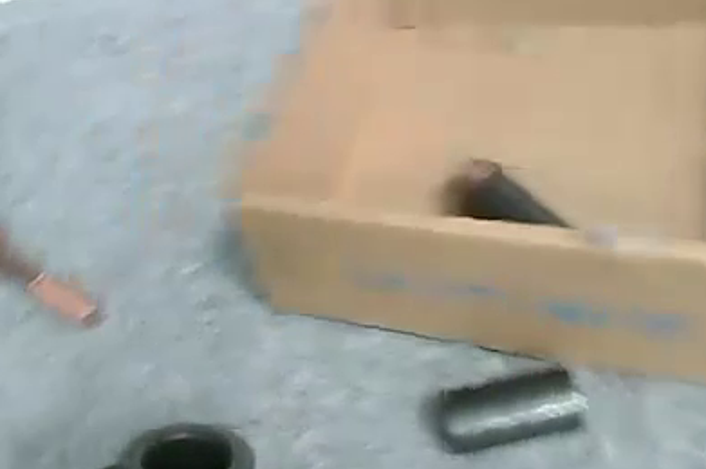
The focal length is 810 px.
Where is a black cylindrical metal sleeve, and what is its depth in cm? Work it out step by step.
Position in the image: (520, 406)
Opposite edges: (436, 425), (581, 394)
Size in pixels = sqrt((581 - 436)^2 + (425 - 394)^2) = 148 px
True size: about 3.8 cm
Depth = focal length * true size / size in pixels = 810 * 3.8 / 148 = 20.8 cm
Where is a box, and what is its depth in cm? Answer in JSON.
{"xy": [520, 40], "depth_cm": 31.4}
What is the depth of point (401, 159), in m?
0.300
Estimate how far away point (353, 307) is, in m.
0.250
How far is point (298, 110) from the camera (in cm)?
28.2
